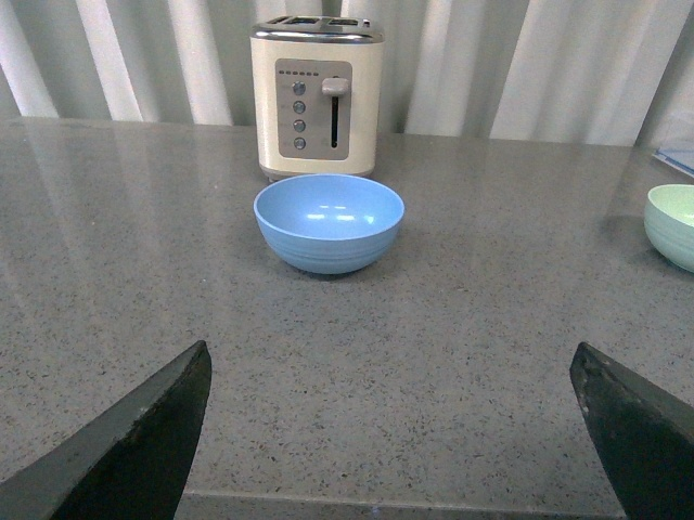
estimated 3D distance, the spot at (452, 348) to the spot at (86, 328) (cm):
27.1
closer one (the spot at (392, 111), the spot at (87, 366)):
spot at (87, 366)
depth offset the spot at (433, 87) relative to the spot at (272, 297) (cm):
37.9
